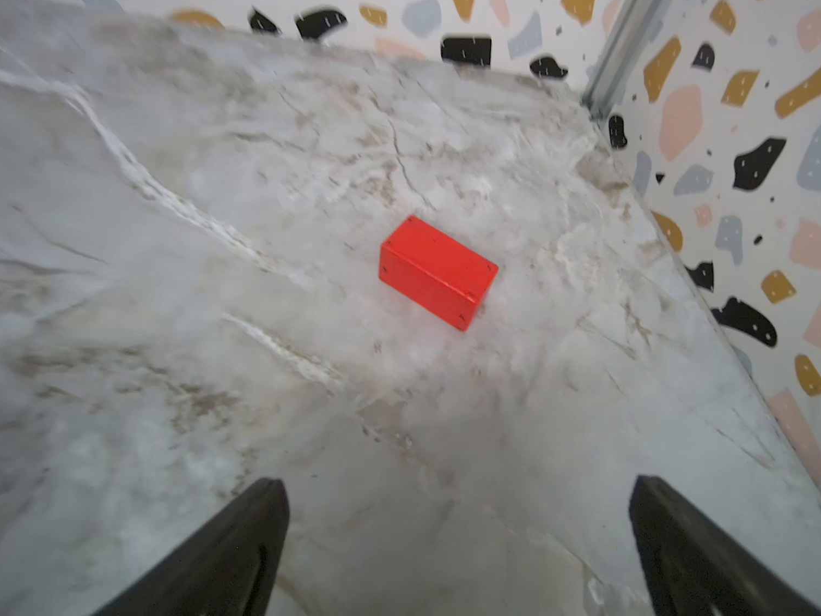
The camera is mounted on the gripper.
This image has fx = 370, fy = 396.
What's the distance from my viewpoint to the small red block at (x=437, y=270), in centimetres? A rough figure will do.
approx. 19 cm

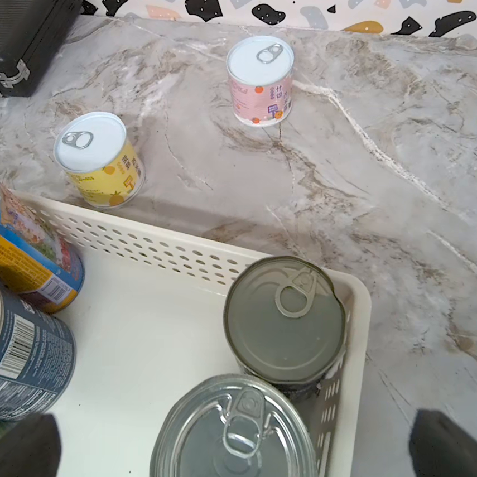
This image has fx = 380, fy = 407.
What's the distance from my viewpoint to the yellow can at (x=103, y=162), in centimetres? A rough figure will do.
approx. 37 cm

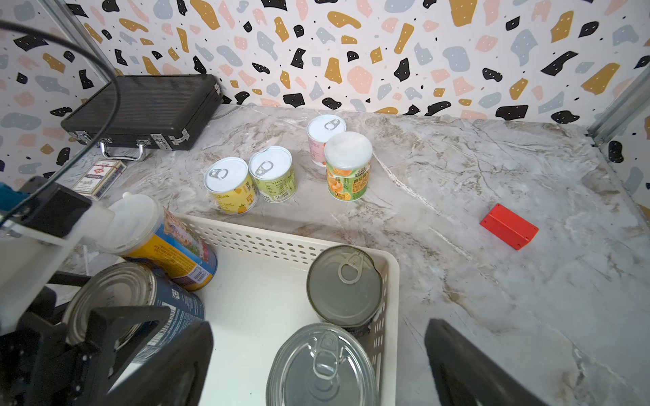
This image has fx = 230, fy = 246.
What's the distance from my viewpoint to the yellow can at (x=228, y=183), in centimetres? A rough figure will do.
approx. 37 cm

